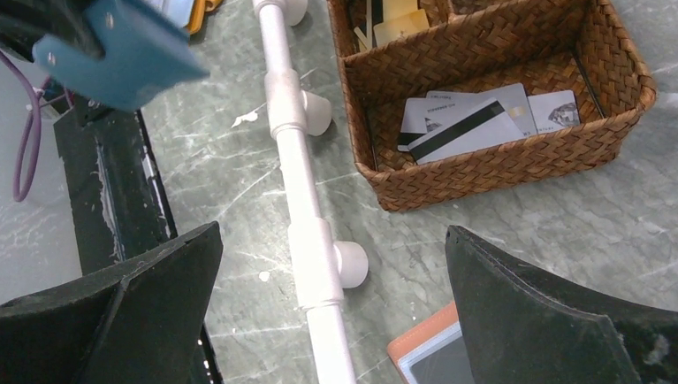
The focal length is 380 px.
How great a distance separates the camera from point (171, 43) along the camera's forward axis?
0.947 feet

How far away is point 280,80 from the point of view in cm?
34.5

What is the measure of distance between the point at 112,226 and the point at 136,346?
1.321 ft

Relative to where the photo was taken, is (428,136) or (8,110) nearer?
(428,136)

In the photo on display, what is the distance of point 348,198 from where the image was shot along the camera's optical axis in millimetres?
353

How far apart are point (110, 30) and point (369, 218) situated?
24.1 cm

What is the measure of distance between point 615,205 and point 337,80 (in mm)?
271

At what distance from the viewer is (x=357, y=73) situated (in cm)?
32.2

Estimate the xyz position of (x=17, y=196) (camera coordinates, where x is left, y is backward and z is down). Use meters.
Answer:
(0.431, -0.516, 0.006)

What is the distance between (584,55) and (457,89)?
0.103 metres

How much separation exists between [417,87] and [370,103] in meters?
0.045

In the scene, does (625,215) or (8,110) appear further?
(8,110)

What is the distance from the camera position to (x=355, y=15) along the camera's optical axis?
412mm

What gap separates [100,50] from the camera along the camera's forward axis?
10.73 inches

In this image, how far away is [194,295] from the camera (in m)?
0.126

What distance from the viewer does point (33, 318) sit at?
0.063 m

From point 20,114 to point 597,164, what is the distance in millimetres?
739

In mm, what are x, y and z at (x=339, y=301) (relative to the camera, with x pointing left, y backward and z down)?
(-1, -277, 79)

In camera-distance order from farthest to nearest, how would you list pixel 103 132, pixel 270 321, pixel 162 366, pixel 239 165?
pixel 103 132
pixel 239 165
pixel 270 321
pixel 162 366

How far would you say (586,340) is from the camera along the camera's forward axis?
6.1 cm

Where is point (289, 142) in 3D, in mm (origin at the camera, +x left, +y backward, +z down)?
(42, -324, -42)

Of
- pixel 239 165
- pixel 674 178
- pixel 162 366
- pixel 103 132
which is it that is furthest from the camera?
pixel 103 132

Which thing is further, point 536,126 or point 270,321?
point 270,321
